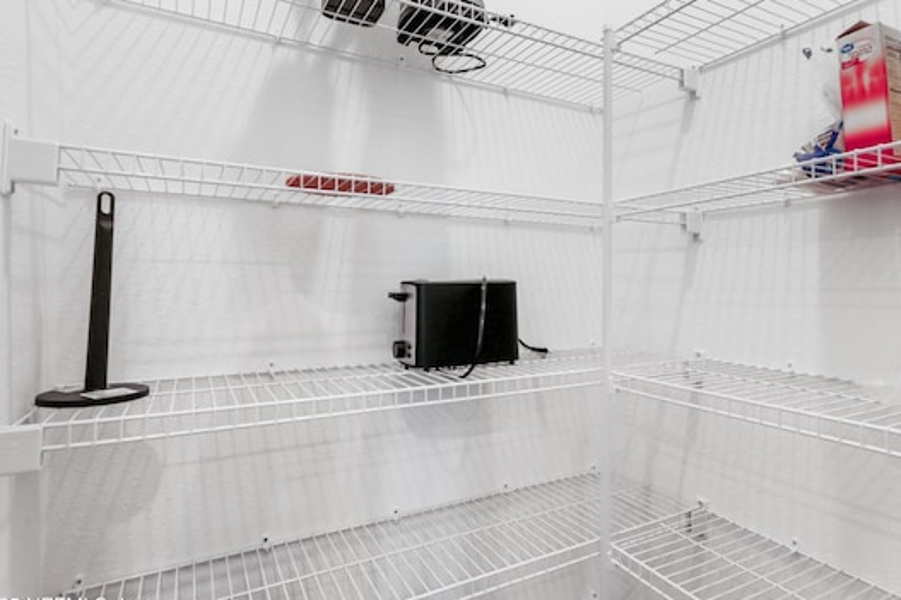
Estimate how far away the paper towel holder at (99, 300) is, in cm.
73.6
